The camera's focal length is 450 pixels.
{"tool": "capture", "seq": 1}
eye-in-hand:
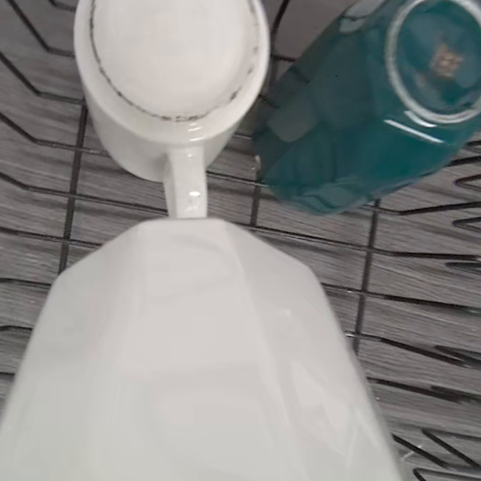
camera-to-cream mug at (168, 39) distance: 7.2 in.
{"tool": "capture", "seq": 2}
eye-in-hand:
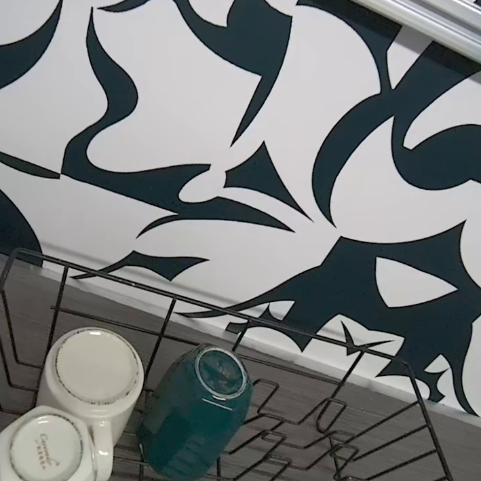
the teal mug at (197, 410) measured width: 3.0 in.
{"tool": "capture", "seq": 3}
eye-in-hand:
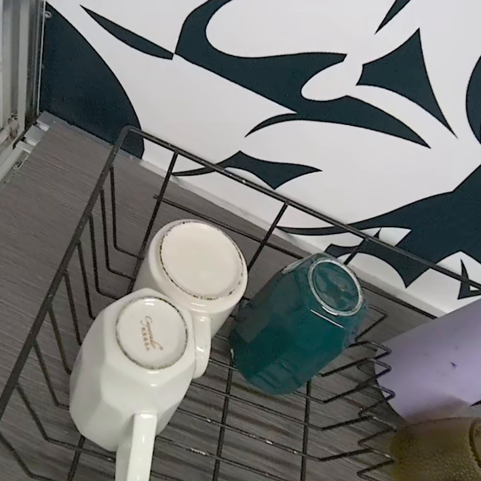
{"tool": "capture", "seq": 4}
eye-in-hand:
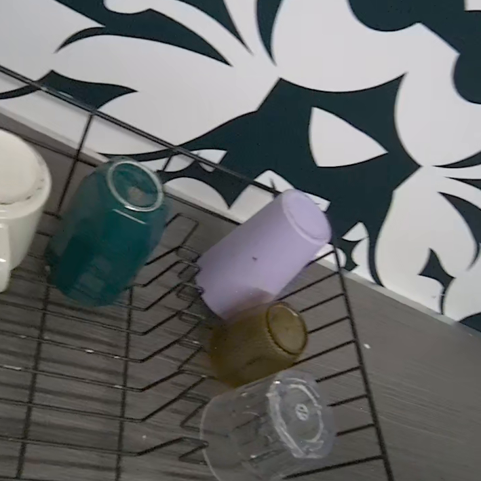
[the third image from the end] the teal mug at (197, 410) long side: 5.1 in.
